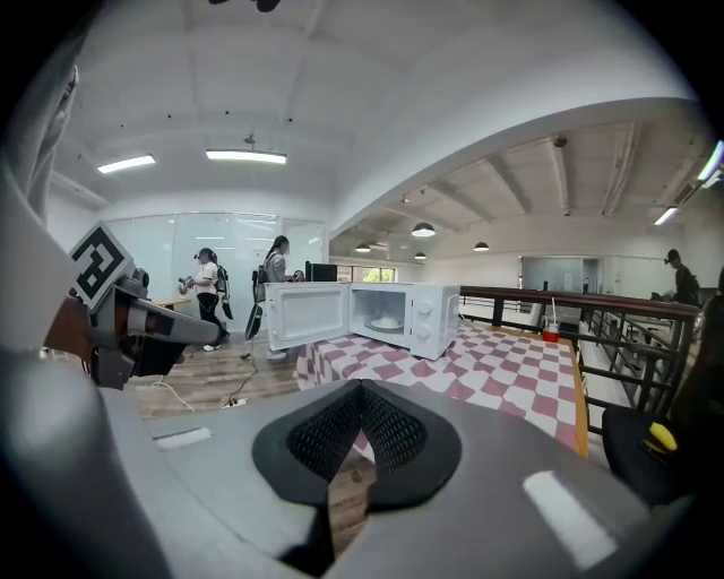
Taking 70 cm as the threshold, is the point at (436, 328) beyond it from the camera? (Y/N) N
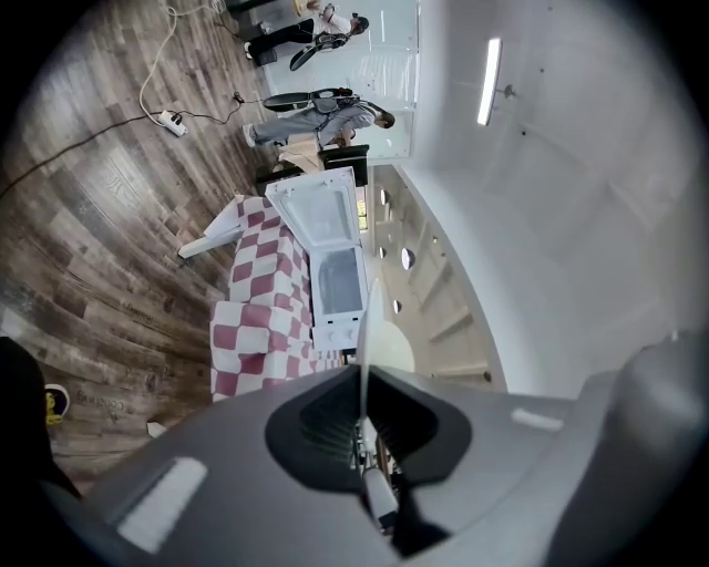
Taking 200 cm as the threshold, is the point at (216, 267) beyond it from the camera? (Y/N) N
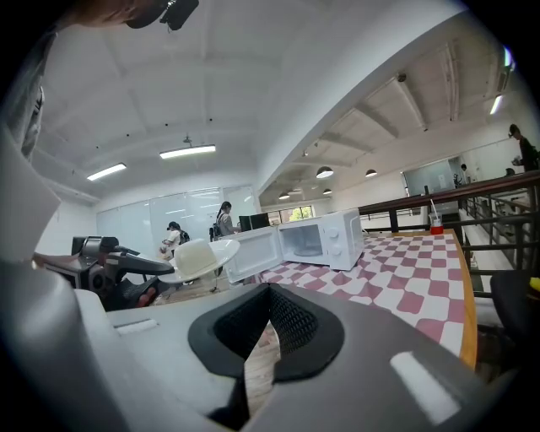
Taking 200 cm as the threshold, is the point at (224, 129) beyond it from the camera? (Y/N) Y
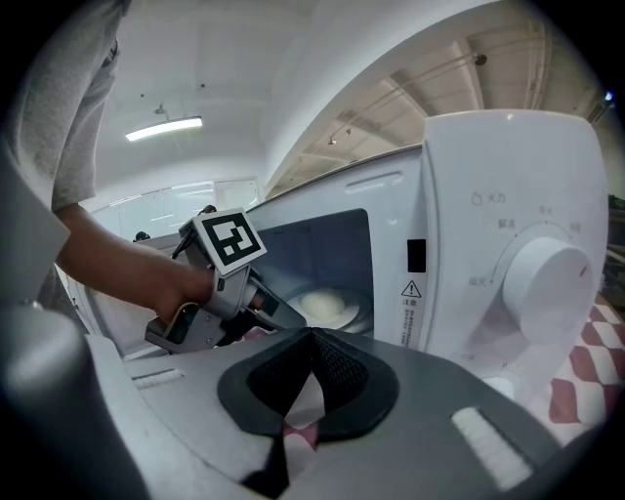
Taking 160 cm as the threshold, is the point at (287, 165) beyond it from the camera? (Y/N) Y
